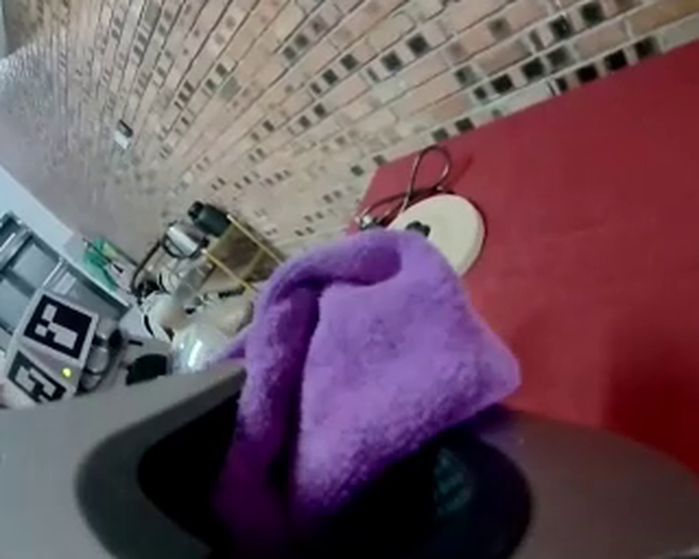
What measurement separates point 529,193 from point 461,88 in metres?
0.457

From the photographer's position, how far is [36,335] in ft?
0.666

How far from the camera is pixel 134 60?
2.931 feet

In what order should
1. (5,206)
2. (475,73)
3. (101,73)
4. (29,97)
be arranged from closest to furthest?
(475,73), (101,73), (29,97), (5,206)

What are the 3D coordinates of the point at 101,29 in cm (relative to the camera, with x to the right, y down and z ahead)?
(-93.7, -89.8, 79.3)

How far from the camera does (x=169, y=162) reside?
1.433 meters

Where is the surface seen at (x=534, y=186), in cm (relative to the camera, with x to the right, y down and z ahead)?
(22.1, -10.0, 35.7)

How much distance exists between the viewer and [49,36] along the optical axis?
0.881 m

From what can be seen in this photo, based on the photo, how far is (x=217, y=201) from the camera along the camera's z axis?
1593mm

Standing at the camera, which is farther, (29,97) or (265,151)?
(29,97)

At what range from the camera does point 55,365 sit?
0.206 meters

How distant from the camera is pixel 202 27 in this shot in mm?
707

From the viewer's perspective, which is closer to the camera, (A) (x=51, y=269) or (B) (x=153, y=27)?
(B) (x=153, y=27)

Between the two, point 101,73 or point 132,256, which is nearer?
point 101,73

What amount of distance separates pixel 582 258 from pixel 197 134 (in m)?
1.344

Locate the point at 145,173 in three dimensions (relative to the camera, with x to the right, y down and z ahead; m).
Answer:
(-1.204, -0.581, 1.642)

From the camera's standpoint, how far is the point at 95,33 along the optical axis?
2.682ft

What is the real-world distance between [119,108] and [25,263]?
5.069m

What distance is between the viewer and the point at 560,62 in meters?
0.527

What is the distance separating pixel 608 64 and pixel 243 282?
5.272 ft

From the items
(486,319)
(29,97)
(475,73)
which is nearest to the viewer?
(486,319)

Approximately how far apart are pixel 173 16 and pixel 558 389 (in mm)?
1186

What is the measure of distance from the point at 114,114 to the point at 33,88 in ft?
3.115
